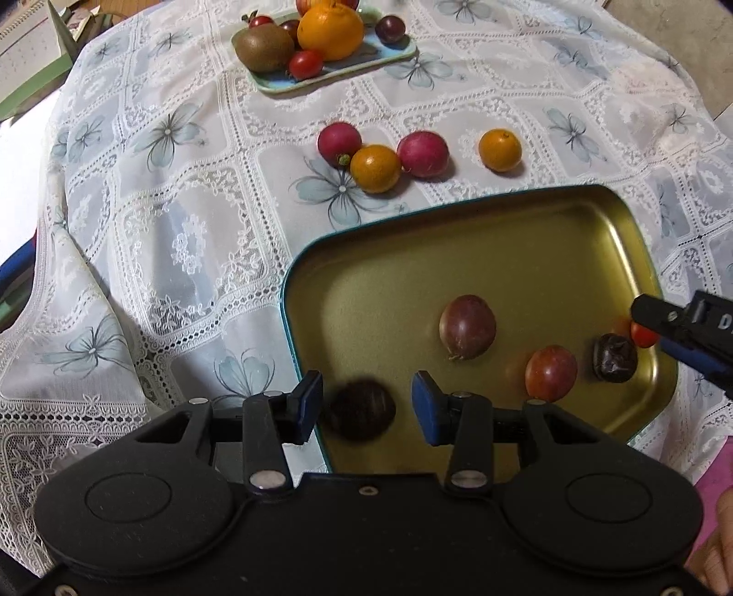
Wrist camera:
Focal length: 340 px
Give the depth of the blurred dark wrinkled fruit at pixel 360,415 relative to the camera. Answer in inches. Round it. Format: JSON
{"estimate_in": 8}

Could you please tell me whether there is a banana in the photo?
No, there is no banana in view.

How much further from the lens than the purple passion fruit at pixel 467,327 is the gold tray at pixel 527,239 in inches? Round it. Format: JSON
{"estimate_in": 2}

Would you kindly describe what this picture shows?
A black gripper reaches over a table with a lacy floral cloth, where assorted small round produce sits on a tray, on a plate and directly on the cloth.

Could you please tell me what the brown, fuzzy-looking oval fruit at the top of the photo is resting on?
A small pale blue-green plate

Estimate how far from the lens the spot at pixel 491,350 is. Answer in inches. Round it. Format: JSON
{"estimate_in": 9}

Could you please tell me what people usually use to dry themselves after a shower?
A towel

